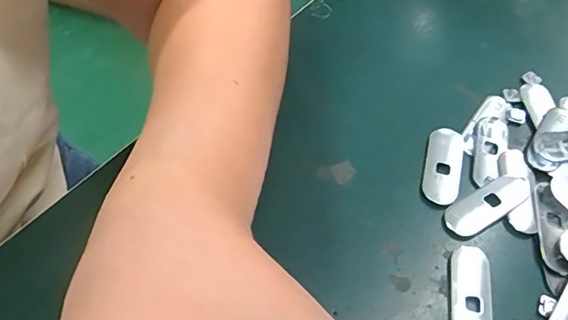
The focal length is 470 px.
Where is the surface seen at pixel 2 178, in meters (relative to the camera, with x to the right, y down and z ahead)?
(-0.140, 0.009, 0.233)

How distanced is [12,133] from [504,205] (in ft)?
0.822

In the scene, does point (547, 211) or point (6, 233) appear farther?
point (6, 233)

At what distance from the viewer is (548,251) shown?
9.23 inches

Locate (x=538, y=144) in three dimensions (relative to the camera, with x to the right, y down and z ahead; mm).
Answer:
(143, -8, 264)

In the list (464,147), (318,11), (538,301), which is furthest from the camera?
(318,11)

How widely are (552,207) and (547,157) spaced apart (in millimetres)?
32

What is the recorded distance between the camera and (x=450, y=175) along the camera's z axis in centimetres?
25.9

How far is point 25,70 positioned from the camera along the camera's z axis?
23.7 centimetres

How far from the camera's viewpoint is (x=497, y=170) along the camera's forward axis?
0.854 feet

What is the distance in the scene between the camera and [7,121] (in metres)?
0.221

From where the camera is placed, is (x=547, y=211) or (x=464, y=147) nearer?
(x=547, y=211)

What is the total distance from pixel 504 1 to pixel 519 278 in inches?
8.59

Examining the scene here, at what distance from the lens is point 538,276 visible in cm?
23.1

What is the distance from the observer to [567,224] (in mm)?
243

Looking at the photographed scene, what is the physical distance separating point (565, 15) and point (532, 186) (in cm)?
16.0

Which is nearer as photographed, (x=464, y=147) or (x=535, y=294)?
(x=535, y=294)

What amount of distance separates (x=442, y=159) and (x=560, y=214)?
0.065 metres

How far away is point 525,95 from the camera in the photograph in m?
0.285

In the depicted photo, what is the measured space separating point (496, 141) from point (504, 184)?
0.033 m

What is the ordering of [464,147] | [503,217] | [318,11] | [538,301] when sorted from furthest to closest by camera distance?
[318,11] → [464,147] → [503,217] → [538,301]

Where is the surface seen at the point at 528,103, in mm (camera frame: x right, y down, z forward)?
(148, -34, 284)

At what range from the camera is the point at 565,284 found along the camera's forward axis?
227 mm
